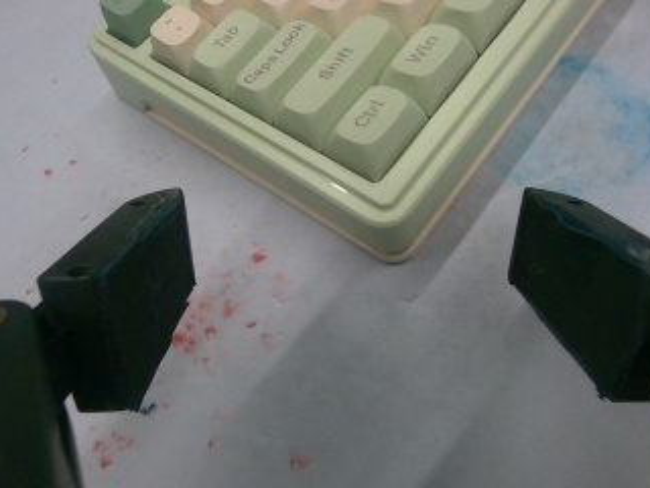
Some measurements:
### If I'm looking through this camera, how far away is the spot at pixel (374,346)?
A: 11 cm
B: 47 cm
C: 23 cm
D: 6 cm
A: 11 cm

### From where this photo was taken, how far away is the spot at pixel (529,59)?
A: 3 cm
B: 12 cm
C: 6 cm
B: 12 cm

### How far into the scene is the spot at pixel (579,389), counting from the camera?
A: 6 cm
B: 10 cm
B: 10 cm

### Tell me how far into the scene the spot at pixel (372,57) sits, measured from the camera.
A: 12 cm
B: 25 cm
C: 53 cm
A: 12 cm

